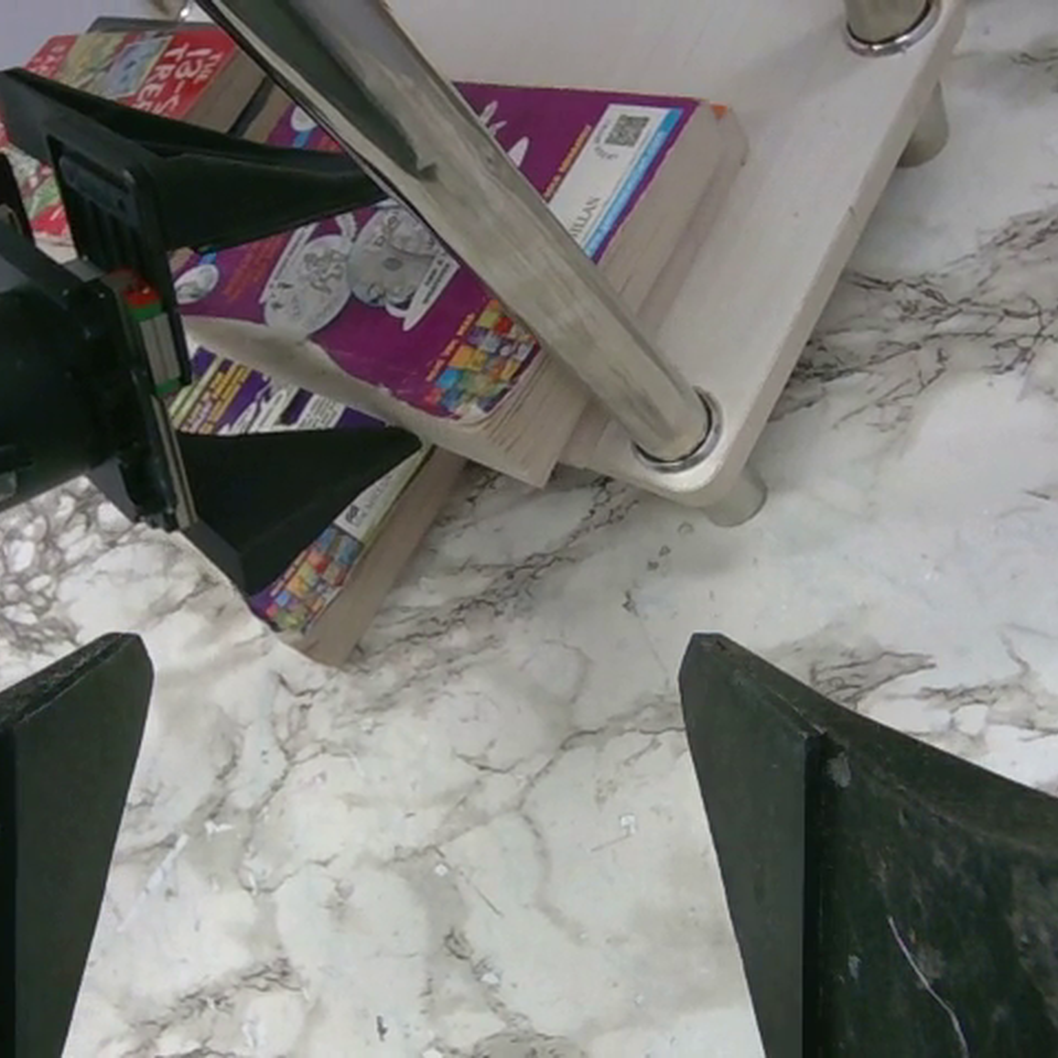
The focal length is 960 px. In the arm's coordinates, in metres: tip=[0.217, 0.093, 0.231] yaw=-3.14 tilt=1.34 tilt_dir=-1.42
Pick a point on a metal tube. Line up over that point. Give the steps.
Metal tube: at (331, 45)
Where the gripper would land: (791, 813)
Gap right in the image ~ 0.001 m
Gap up in the image ~ 0.105 m
Image right, in the arm's axes = (cos(yaw), sin(yaw)) = (cos(-3.14), sin(-3.14)) = (-1.000, -0.002)
Image up, in the arm's axes = (-sin(yaw), cos(yaw)) = (0.002, -1.000)
Move = gap right * image right + gap up * image up = 0.001 * (-1.000, -0.002) + 0.105 * (0.002, -1.000) = (-0.001, -0.105) m
Goal = tip + move = (0.217, 0.093) + (-0.001, -0.105) = (0.216, -0.012) m
Length of the move = sqrt((-0.001)**2 + (-0.105)**2) = 0.105 m
Lined up to begin with (within 0.02 m)? 0.105 >= 0.02, so no
